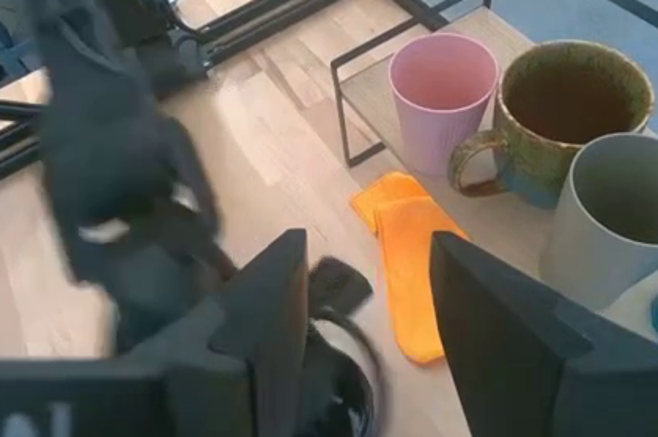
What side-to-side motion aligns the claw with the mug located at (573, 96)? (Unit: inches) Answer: right by 7.2 in
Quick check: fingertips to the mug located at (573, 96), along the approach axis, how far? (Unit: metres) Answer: around 0.307 m
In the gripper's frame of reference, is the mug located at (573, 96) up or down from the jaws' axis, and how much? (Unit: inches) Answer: down by 1.2 in
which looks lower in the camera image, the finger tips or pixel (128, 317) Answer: pixel (128, 317)
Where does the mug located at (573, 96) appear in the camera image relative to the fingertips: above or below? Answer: above
